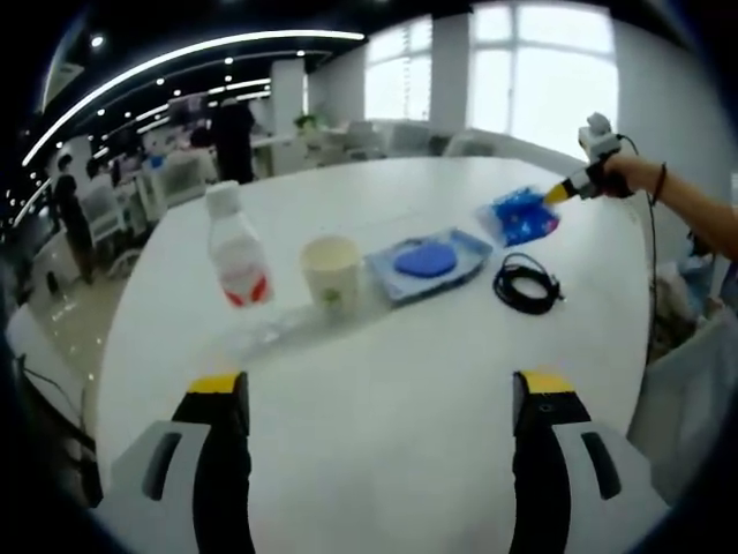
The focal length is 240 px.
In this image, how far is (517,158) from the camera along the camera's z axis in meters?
2.05

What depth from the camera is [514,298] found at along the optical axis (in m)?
0.30

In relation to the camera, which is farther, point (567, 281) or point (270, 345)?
point (567, 281)

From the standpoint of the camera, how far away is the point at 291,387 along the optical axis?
0.21 metres

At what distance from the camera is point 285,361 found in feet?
0.76

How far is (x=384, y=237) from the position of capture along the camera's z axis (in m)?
0.45

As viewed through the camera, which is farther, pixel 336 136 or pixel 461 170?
pixel 336 136

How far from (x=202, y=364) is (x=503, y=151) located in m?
2.83

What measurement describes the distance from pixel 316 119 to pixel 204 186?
1821 mm

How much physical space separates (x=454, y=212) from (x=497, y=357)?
1.336 ft

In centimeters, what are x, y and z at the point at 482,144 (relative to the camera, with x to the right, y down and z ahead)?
(115.9, -139.7, 229.4)

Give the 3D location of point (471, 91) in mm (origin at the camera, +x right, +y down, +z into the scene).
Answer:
(1058, -2038, 2100)

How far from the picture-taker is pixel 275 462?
0.14 meters

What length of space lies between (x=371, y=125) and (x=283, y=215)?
2559 millimetres

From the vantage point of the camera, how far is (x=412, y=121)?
307.4 cm

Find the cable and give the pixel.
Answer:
(528, 284)

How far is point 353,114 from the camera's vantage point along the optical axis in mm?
4163

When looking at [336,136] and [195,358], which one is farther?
[336,136]
